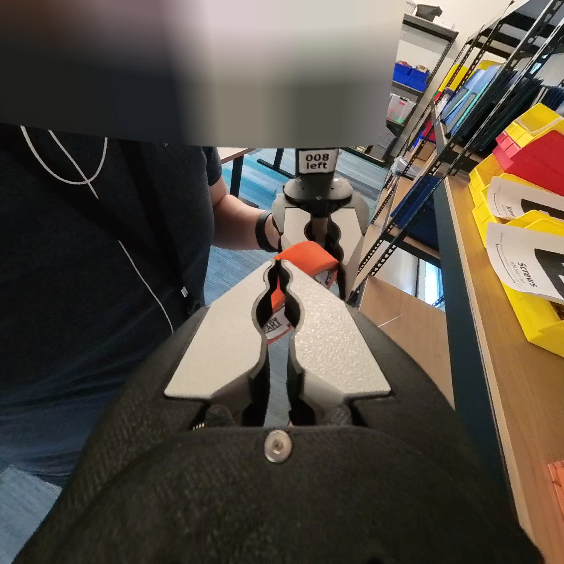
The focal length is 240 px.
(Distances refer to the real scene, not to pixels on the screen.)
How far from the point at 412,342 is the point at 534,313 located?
69.7 centimetres

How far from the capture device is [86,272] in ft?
0.630

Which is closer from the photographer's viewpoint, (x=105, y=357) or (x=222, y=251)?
(x=105, y=357)

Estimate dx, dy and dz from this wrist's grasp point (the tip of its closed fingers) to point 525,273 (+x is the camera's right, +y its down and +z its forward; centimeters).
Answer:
(38.3, 0.0, 21.7)

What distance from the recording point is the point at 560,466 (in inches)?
8.54

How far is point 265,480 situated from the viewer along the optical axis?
0.045 metres

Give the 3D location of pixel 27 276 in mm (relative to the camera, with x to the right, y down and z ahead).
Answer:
(-173, -3, 161)

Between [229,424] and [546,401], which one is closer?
[229,424]

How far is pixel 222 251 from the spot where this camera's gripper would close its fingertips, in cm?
187.4

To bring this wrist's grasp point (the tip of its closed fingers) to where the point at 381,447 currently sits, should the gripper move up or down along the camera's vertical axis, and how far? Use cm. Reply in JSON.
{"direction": "down", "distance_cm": 4.8}

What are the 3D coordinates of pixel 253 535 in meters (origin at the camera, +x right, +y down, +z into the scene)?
(-0.005, 0.042, 0.039)

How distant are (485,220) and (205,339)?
2.185ft

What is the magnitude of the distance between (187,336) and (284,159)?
3.861 m

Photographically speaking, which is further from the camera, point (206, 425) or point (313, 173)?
point (313, 173)

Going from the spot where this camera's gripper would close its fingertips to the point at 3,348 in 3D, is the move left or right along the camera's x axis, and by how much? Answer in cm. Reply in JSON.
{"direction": "left", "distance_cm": 19.2}

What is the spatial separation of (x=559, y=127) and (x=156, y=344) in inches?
33.98

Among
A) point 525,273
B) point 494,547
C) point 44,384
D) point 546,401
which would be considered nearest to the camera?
point 494,547

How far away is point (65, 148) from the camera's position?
0.163m

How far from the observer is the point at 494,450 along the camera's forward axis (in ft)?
0.794

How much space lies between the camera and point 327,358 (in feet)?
0.243

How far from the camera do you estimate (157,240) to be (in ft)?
0.806

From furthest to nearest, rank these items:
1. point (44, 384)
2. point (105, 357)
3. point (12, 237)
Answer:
point (105, 357) → point (44, 384) → point (12, 237)

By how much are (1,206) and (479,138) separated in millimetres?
1038

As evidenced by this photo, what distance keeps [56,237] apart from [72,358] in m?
0.106

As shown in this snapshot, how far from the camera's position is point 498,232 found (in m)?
0.421

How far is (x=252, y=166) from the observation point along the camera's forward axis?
3.087m

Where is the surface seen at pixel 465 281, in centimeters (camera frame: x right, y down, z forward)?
(32.9, -0.1, 42.5)
